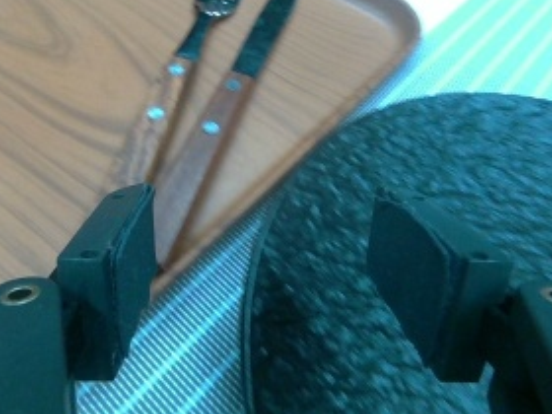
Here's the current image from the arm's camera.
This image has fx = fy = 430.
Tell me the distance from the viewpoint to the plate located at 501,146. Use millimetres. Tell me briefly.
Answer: Looks like 178 mm.
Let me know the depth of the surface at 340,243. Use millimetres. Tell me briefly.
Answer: Somewhere near 141 mm.
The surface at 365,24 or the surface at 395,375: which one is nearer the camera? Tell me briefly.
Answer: The surface at 395,375 is in front.
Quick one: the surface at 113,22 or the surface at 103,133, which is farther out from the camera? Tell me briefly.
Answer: The surface at 113,22 is further away.
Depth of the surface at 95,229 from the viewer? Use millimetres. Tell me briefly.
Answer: I'd estimate 79 mm.
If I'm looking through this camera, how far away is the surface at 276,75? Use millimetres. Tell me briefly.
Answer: 202 mm.
